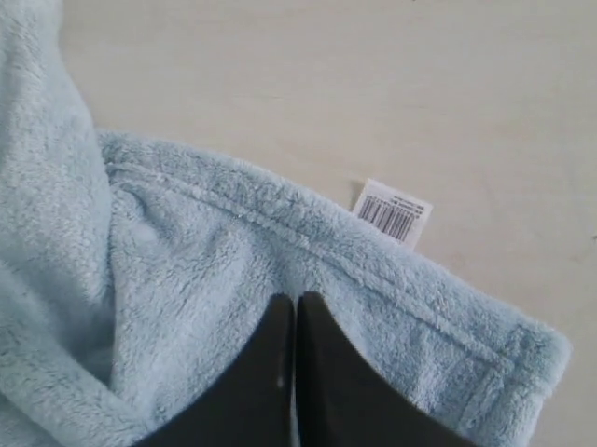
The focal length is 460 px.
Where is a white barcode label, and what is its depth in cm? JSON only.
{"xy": [392, 210], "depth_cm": 19.9}
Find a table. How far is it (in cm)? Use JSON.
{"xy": [373, 93], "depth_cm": 21.5}
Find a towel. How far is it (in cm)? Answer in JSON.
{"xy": [187, 270], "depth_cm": 19.9}
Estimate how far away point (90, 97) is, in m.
0.23
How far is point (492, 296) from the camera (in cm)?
18.7
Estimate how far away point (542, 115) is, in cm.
20.5
